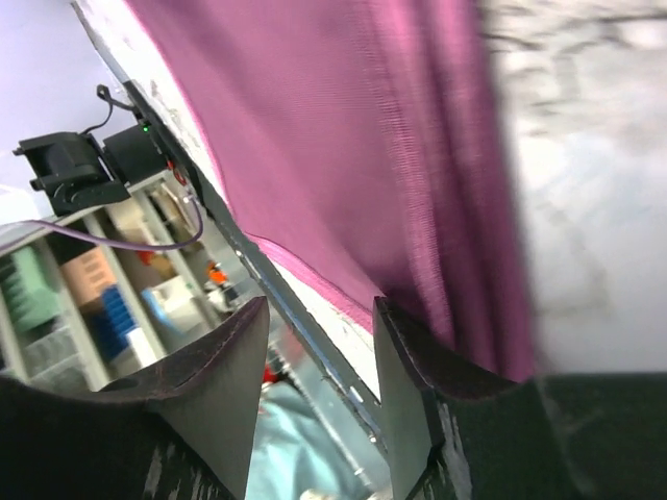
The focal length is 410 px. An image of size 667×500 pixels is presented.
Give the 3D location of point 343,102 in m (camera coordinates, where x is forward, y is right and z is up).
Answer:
(0.107, 0.002, 0.039)

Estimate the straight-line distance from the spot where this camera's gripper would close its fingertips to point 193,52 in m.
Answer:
0.142

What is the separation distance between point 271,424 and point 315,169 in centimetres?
102.5

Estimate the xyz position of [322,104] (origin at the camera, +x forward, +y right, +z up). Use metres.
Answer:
(0.117, -0.004, 0.042)

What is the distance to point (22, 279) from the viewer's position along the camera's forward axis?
2292mm

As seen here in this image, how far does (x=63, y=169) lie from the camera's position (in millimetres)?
438

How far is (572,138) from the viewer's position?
6.1 cm

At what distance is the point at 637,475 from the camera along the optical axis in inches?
1.15

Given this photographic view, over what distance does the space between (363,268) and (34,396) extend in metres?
0.126

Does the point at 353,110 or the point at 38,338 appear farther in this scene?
the point at 38,338

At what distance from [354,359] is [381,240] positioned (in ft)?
0.542

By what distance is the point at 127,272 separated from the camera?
2473 millimetres

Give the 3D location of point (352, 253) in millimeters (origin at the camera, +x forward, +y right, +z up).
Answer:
(160, 6, -1)

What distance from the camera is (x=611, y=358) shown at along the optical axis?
79mm

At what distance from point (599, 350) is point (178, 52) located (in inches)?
9.17

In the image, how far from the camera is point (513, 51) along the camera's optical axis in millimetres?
62

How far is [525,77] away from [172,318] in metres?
2.407

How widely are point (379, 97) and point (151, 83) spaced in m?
0.361

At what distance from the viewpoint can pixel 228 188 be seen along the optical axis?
0.949 feet

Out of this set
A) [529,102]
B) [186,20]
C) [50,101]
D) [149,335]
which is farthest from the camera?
[149,335]

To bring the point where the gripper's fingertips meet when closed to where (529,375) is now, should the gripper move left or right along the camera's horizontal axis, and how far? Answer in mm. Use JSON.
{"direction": "right", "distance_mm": 55}

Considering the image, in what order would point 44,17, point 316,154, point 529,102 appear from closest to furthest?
point 529,102 < point 316,154 < point 44,17

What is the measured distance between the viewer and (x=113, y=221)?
8.526 ft

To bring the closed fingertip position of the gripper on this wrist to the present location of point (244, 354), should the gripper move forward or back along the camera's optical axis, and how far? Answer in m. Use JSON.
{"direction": "back", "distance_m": 0.036}

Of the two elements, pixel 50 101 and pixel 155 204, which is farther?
pixel 155 204

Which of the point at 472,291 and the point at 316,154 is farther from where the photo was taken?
the point at 316,154

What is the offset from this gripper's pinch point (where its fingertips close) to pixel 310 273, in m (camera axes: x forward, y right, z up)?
(0.086, -0.009, 0.007)
